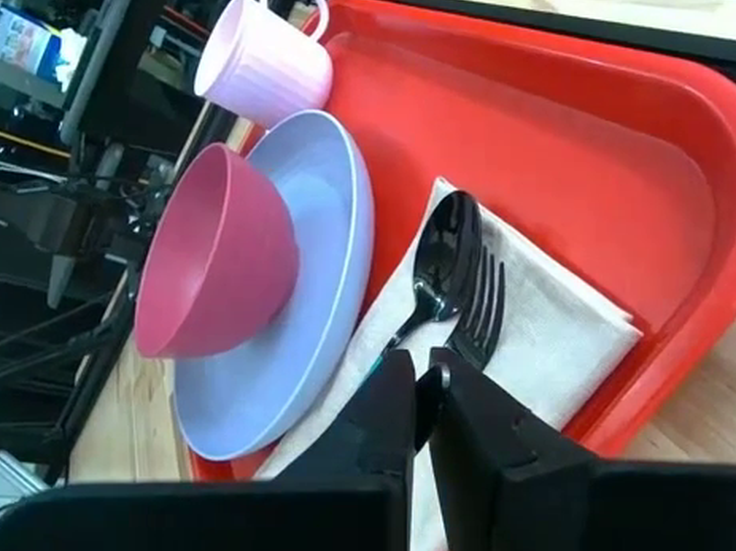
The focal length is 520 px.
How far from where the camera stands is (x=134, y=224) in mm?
685

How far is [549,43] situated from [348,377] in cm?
19.1

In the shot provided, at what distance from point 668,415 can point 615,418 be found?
0.95 inches

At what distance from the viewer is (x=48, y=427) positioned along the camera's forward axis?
30.88 inches

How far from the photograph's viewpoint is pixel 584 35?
22.9cm

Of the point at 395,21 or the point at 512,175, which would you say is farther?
the point at 395,21

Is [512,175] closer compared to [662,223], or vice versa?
[662,223]

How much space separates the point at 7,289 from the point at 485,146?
3.031 metres

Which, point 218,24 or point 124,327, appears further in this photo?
point 124,327

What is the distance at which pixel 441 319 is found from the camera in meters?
0.248

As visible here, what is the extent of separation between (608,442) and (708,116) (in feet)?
0.364

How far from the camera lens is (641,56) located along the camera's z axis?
0.193 metres

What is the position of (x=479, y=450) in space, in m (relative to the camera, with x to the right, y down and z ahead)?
(0.014, 0.022, 0.064)

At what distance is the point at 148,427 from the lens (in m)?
0.544

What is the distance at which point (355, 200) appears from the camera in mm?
282

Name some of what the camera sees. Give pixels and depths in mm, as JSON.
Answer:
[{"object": "white napkin", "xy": [549, 334], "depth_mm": 199}, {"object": "pink cup", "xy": [259, 59], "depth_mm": 388}, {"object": "black spoon", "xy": [452, 250], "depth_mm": 229}, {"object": "pink bowl", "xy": [212, 256], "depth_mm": 284}, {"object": "fork", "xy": [485, 304], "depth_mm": 223}, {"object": "lavender plate", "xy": [328, 202], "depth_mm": 377}]

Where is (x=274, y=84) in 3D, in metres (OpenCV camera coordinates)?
(-0.073, -0.148, 0.401)

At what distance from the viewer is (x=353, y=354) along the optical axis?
11.17 inches
